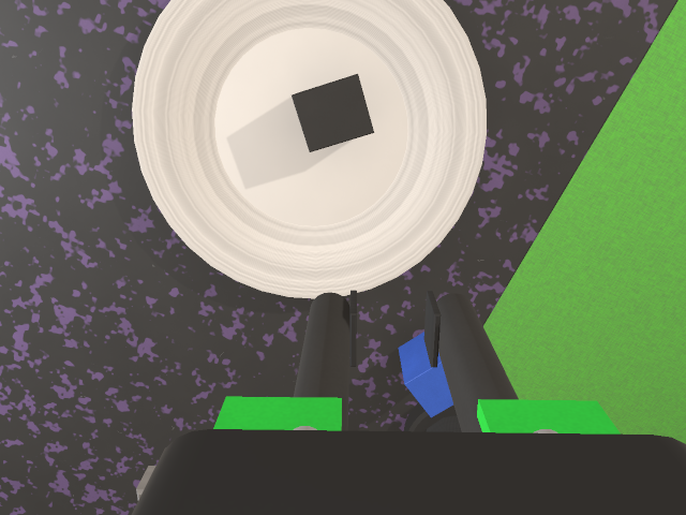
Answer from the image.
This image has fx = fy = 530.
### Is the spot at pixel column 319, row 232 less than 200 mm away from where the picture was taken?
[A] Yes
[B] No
B

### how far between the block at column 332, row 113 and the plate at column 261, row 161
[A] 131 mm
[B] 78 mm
B

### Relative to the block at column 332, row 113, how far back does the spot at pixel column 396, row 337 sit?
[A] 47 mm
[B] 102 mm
B

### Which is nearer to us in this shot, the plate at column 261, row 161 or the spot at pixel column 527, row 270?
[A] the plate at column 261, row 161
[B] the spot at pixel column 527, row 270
A

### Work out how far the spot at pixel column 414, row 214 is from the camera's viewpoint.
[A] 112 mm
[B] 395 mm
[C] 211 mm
B

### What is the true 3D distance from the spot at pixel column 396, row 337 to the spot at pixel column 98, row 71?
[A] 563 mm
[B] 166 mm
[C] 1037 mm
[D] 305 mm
D

